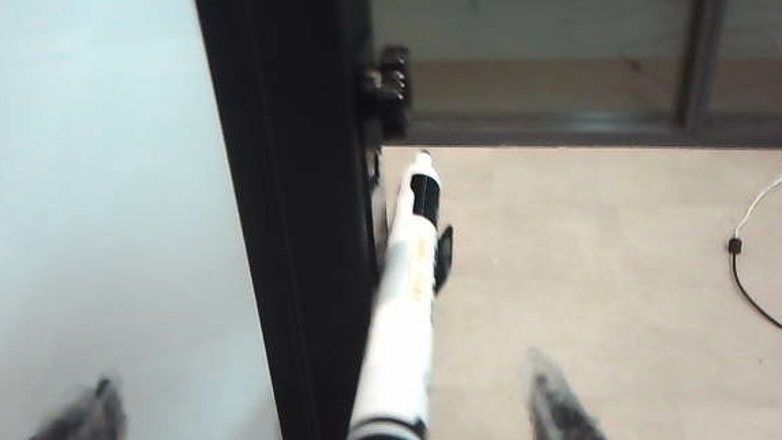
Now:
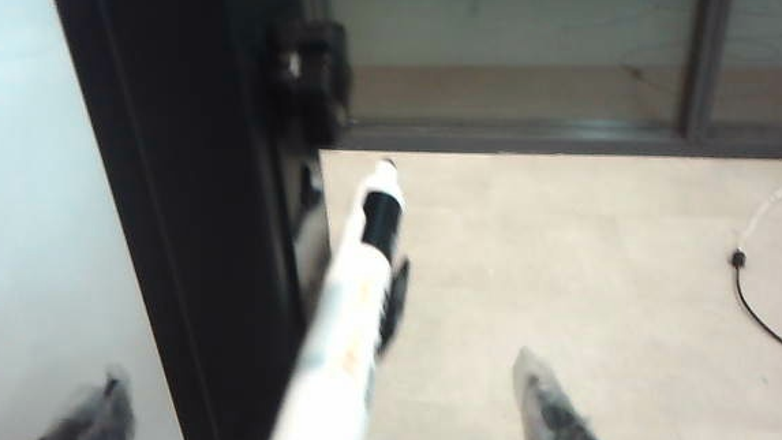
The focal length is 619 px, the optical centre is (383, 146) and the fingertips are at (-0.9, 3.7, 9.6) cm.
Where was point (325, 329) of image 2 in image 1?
[396, 272]
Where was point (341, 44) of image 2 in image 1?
[407, 62]
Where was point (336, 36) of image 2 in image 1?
[402, 56]
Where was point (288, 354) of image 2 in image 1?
[368, 293]
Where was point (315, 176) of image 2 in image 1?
[382, 162]
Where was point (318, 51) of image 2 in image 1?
[392, 69]
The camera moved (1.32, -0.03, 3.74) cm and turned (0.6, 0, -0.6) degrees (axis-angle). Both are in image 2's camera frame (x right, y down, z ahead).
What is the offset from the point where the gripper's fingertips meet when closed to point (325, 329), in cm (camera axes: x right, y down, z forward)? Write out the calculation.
Match in image 1: (396, 272)
Lens distortion: small
Corrected for the turn = (396, 272) rotated by (-0.6, 0, 0.6) degrees = (395, 279)
Shift in x = 395 - 325 = 70 px
Pixels from centre = 395 - 383 = 12 px
Depth = (focal length * move right - pixels from centre * move ahead) / shift = (619 * 1.32 - 12 * 3.74) / 70 = (817.08 - 44.88) / 70 = 772.2 / 70 = 11.0 cm
Right of the camera = (x - centre x) * depth / focal length = (325 - 383) * 11.0 / 619 = -1.0 cm
Down from the camera = (y - centre y) * depth / focal length = (329 - 146) * 11.0 / 619 = 3.3 cm
Offset = (right, down, depth) - fingertips = (-1.0, 3.3, 11.0) - (-0.9, 3.7, 9.6) = (-0.1, -0.4, 1.4) cm
If I closed now, would that point be between the fingertips? maybe
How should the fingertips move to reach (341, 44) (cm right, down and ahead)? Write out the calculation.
Match in image 1: (407, 62)
Lens distortion: small
Corrected for the turn = (407, 62) rotated by (-0.6, 0, 0.6) degrees = (408, 69)
Shift in x = 408 - 341 = 67 px
Pixels from centre = 408 - 383 = 25 px
Depth = (focal length * move right - pixels from centre * move ahead) / shift = (619 * 1.32 - 25 * 3.74) / 67 = (817.08 - 93.5) / 67 = 723.58 / 67 = 10.8 cm
Right of the camera = (x - centre x) * depth / focal length = (341 - 383) * 10.8 / 619 = -0.7 cm
Down from the camera = (y - centre y) * depth / focal length = (44 - 146) * 10.8 / 619 = -1.8 cm
Offset = (right, down, depth) - fingertips = (-0.7, -1.8, 10.8) - (-0.9, 3.7, 9.6) = (0.2, -5.5, 1.2) cm
If I closed now, would that point be between the fingertips? no
